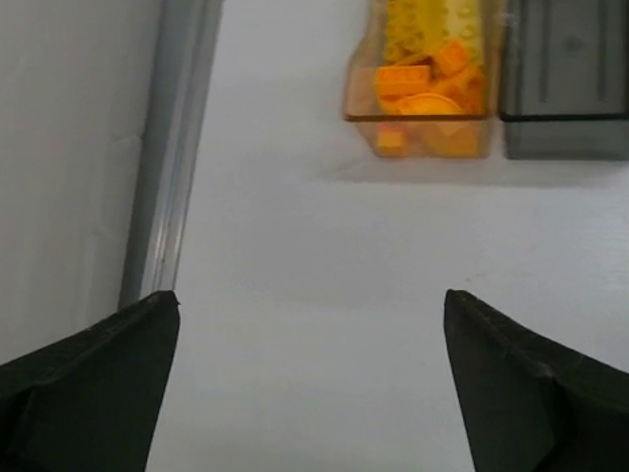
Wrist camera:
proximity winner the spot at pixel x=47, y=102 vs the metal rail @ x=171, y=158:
spot at pixel x=47, y=102
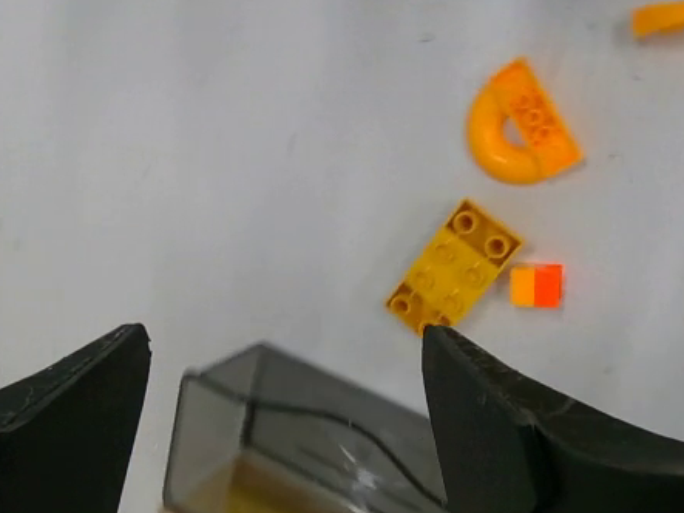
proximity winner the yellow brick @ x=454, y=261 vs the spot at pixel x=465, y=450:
spot at pixel x=465, y=450
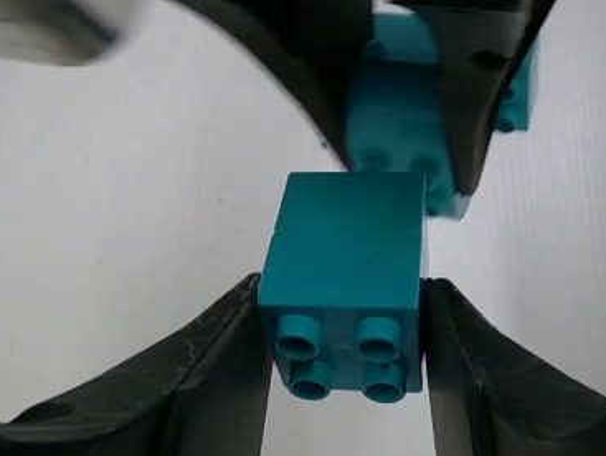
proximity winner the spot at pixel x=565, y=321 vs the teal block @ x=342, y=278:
teal block @ x=342, y=278
